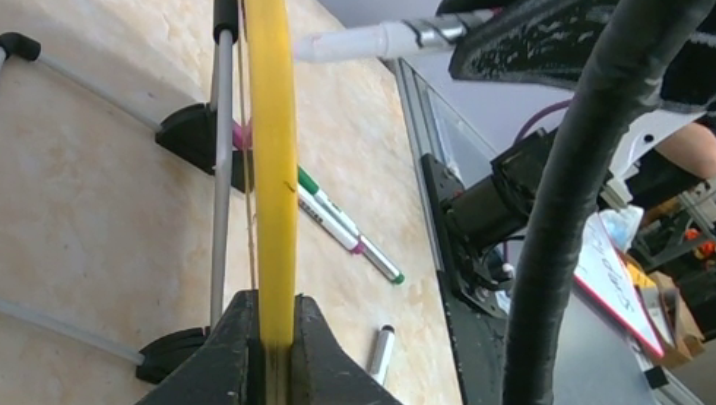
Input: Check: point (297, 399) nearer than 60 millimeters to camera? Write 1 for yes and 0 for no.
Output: 0
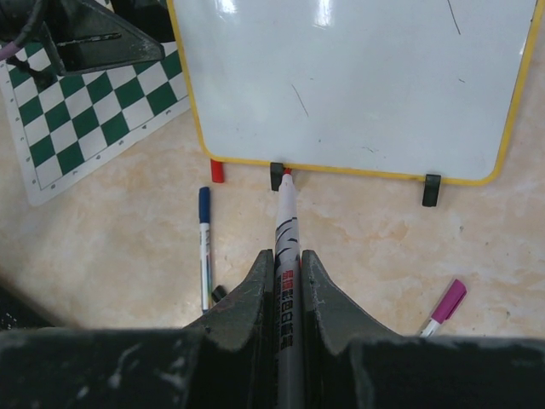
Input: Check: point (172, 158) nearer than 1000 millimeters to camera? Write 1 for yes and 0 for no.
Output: 1
